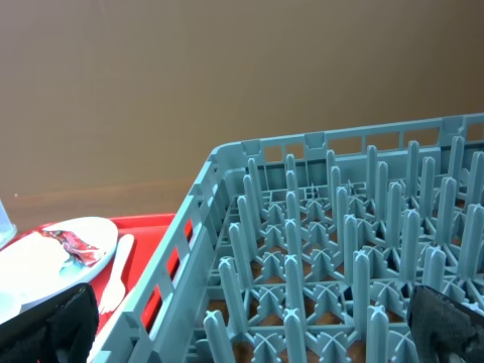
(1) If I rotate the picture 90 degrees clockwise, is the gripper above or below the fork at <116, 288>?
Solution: below
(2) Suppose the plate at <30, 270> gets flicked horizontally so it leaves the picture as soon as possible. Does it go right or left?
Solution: left
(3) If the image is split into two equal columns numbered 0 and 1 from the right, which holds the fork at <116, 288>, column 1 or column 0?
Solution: column 1
